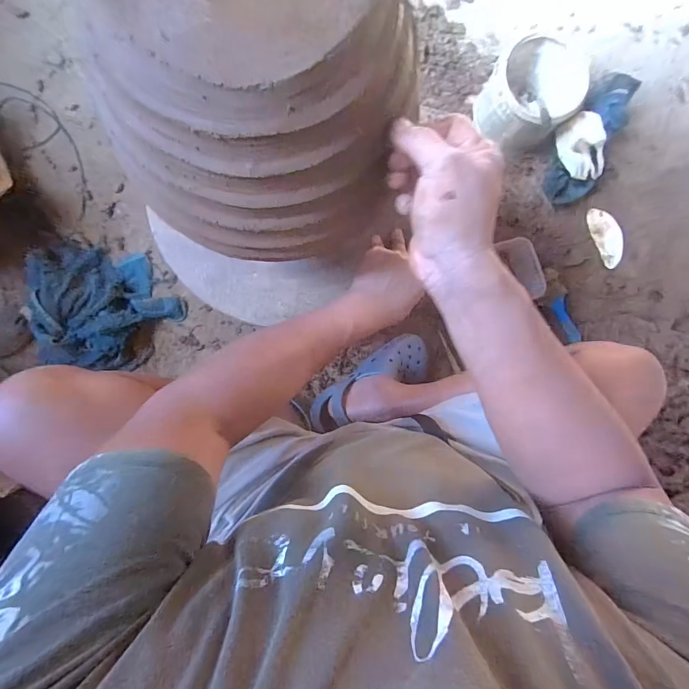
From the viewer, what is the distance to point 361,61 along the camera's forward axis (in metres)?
0.234

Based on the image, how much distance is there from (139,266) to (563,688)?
0.875m

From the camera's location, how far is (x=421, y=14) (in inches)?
32.14

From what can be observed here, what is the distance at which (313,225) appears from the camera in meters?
0.319

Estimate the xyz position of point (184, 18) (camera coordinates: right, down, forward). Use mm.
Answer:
(-92, -188, 213)

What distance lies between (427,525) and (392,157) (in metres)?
0.286

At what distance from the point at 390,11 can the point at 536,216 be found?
0.724 metres

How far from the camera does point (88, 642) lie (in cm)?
16.2

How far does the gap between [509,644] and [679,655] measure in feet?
0.259

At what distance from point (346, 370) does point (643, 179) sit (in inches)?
31.59

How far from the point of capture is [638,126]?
0.875m

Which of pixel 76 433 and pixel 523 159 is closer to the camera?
pixel 76 433

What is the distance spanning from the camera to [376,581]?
0.694 feet

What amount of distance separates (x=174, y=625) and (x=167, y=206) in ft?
0.953

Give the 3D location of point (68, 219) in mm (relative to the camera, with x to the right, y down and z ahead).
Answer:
(-574, -260, 769)

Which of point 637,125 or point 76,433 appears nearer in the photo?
point 76,433

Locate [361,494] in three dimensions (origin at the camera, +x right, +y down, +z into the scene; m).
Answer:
(0.014, 0.121, 0.298)

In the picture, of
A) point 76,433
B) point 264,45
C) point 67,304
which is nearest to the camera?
point 264,45

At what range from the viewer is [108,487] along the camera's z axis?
0.229 meters

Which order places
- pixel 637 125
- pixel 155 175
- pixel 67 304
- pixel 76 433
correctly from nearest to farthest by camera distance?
pixel 155 175 < pixel 76 433 < pixel 67 304 < pixel 637 125

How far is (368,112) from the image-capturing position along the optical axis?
259 mm

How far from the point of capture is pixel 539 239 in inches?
32.99

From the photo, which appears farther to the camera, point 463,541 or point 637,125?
point 637,125
